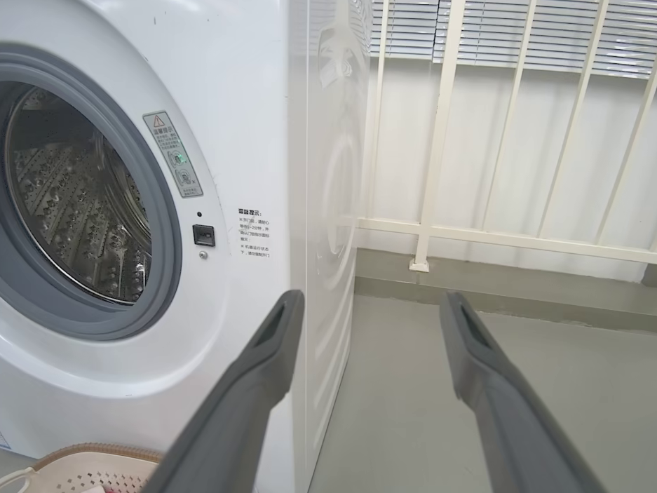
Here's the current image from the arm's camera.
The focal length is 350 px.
Prompt: camera to the white railing @ (541, 242) distance pls
In centimetres, please. No need to be exact. Leave out the unit.
Response: 115

Prompt: Estimate depth: the surface at (367, 198). In centimetres, please. No need to be exact. Leave out the unit.
Response: 135

Prompt: Estimate depth: the surface at (285, 253). In centimetres, please. No need to be exact. Leave out the unit.
Response: 34

Prompt: Tell me the distance from the camera to the surface at (533, 167). In centimetres, please. No need to be exact. Leave out the unit.
Response: 121

